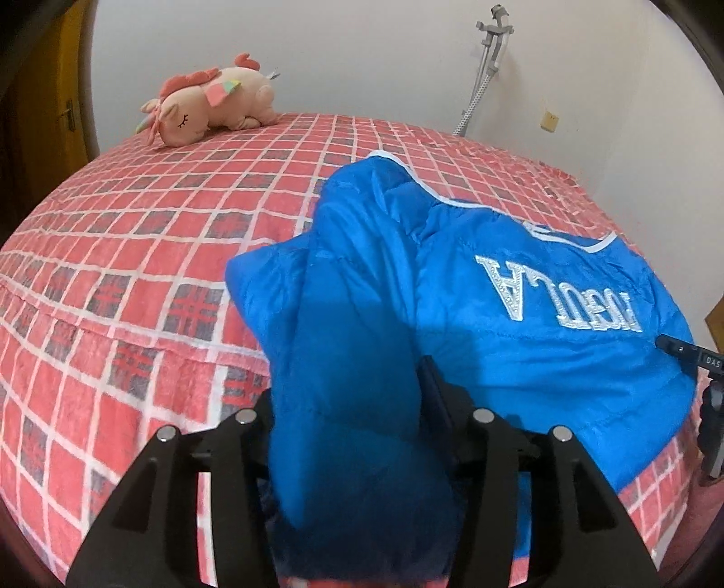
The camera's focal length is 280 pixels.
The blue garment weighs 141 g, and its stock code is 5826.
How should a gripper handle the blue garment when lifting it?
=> Pinch a fold of the fabric gently but firmly, and lift slowly so it doesn't slip or snag.
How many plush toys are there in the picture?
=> There is one plush toy.
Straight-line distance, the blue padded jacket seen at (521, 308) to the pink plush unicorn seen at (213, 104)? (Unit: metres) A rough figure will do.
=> 0.56 m
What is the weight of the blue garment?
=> The blue garment weighs 141 g.
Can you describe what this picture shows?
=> A black gripper is at a blue garment with white lettering on a red checked cover, with a pink plush toy lying near the far edge and a pale wall behind.
